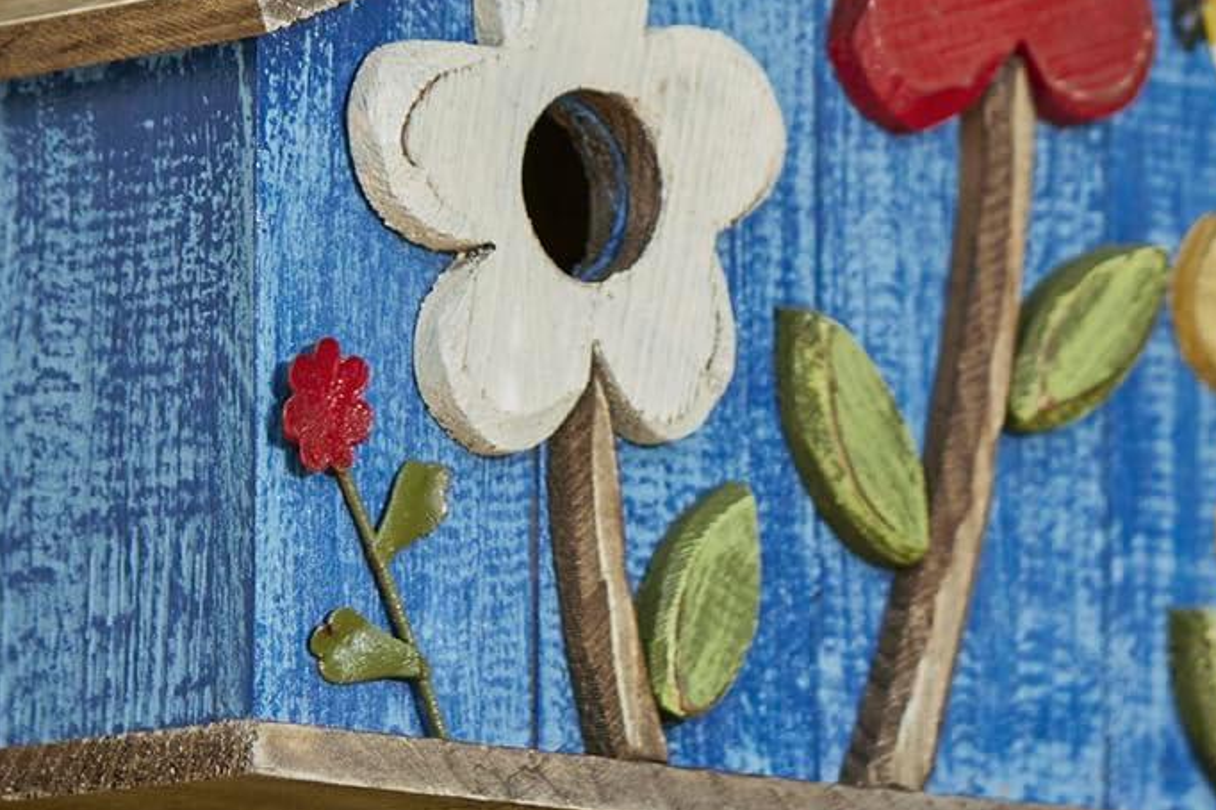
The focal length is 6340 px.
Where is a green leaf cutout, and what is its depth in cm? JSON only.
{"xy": [851, 439], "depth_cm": 91.0}
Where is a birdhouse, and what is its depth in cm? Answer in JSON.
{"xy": [783, 257], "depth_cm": 91.5}
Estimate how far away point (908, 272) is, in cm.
93.5
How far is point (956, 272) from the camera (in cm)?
94.2
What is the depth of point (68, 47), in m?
0.86
